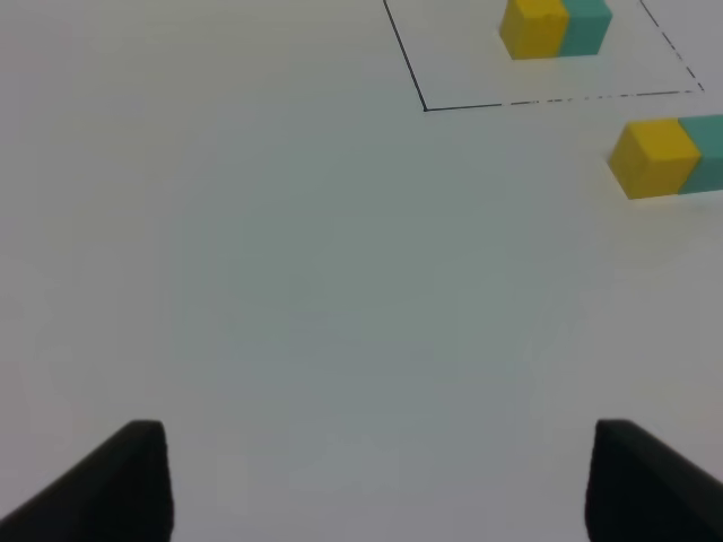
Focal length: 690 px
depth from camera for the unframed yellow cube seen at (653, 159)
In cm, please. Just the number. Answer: 45.4
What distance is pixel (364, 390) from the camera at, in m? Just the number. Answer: 0.373
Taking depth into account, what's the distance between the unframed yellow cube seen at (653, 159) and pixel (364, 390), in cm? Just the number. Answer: 24.8
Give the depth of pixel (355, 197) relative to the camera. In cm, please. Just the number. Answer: 45.9
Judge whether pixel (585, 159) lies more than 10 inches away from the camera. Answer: Yes
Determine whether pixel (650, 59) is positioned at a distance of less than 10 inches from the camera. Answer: No
